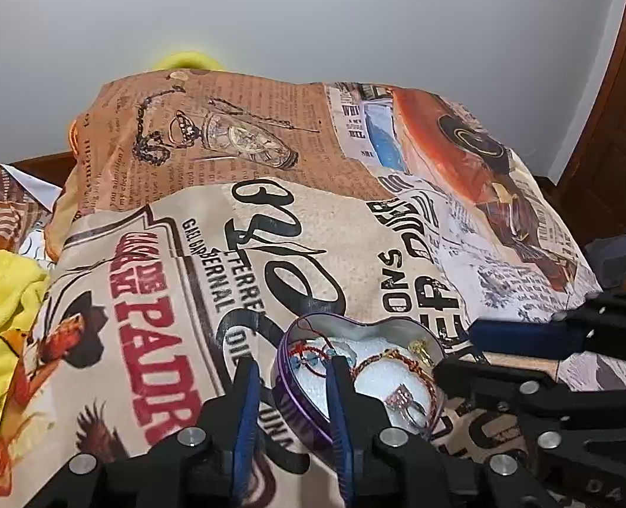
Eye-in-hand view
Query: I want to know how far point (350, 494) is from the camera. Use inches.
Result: 2.6 in.
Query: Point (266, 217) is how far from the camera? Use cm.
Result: 31.3 cm.
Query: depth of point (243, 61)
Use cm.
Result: 113.4 cm.
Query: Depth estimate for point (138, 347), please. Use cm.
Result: 18.0 cm.
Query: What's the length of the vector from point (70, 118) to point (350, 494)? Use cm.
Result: 143.8 cm.
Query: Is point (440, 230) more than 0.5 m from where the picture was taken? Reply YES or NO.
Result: NO.
